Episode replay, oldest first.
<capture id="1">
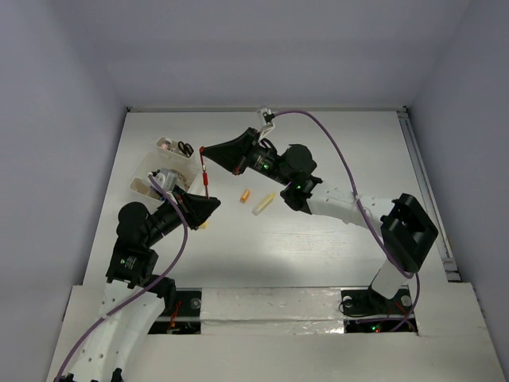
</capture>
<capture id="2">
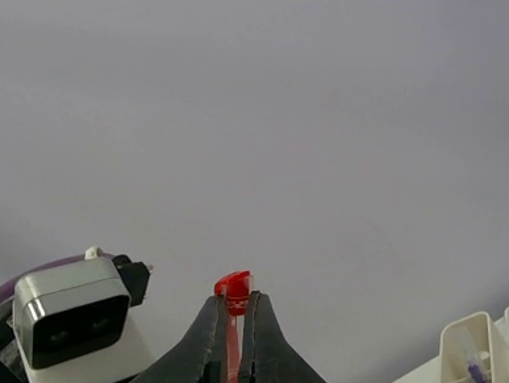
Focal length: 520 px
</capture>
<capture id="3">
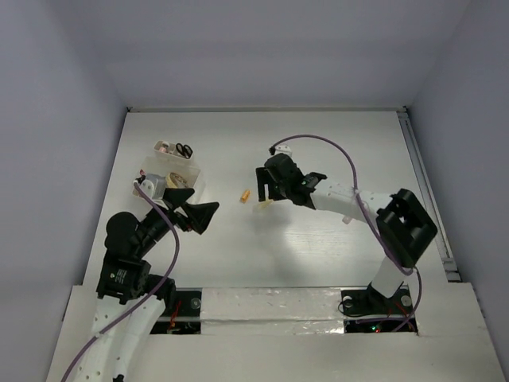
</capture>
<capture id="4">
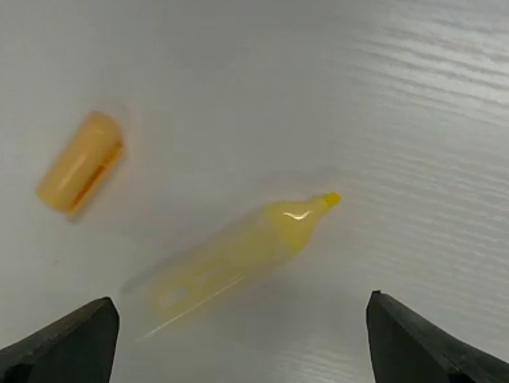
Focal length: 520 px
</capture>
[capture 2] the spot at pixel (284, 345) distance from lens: 4 inches.
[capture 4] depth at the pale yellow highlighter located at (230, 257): 8 inches.
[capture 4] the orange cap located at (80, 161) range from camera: 8 inches.
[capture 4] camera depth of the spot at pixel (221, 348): 9 inches.
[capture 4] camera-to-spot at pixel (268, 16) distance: 8 inches.
